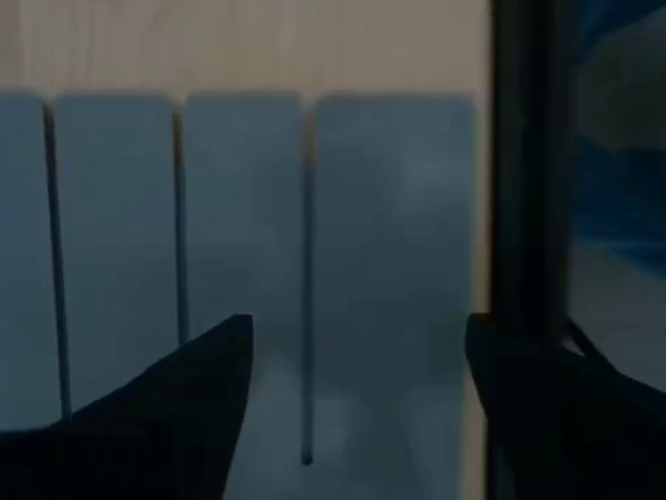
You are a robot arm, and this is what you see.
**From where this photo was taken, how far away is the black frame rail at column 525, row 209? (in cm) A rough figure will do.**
Approx. 12 centimeters

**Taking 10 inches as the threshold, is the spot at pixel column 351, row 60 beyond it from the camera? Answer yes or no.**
No

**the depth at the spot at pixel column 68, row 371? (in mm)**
Approx. 122 millimeters

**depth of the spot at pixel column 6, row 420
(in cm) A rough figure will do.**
Approx. 12 centimeters

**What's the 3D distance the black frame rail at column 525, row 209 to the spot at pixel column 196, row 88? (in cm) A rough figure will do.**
Approx. 9 centimeters

